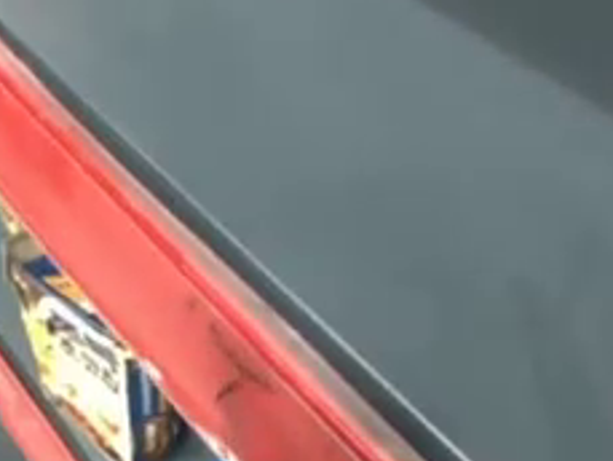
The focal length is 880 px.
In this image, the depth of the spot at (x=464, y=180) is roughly 28.3 cm.
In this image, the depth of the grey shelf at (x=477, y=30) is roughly 33.0 cm.
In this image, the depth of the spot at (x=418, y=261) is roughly 26.3 cm.
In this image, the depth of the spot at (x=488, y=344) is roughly 24.7 cm.
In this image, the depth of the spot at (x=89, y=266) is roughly 31.6 cm.
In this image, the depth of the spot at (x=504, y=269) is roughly 26.3 cm.
